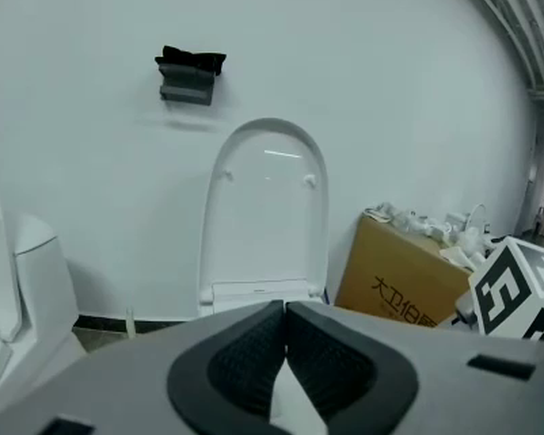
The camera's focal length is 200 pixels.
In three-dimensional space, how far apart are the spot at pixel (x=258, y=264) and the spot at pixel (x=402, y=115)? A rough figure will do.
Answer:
98 cm
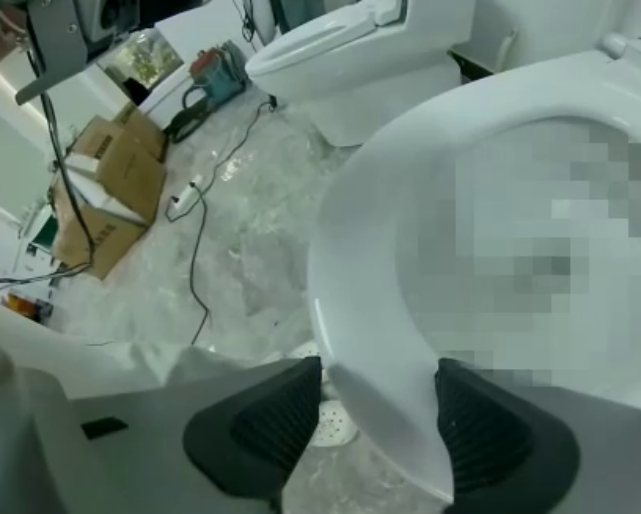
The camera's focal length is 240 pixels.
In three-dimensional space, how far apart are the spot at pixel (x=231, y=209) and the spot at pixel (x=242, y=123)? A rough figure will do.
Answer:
76 cm
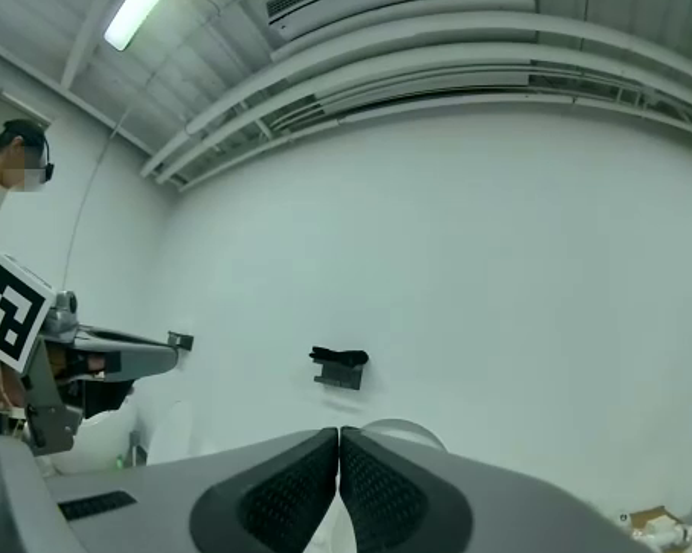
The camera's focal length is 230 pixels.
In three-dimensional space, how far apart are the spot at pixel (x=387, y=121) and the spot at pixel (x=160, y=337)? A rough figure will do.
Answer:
228 cm
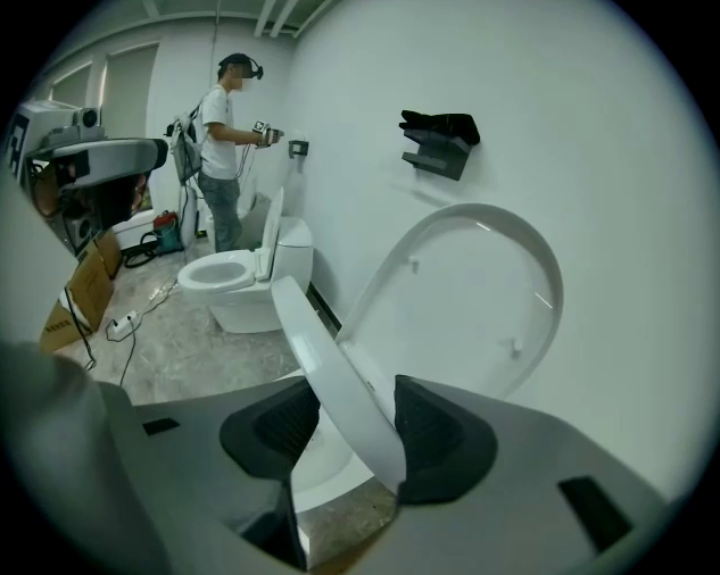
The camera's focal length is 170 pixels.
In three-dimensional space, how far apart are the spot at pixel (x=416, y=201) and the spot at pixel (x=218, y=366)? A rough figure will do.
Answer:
124 cm
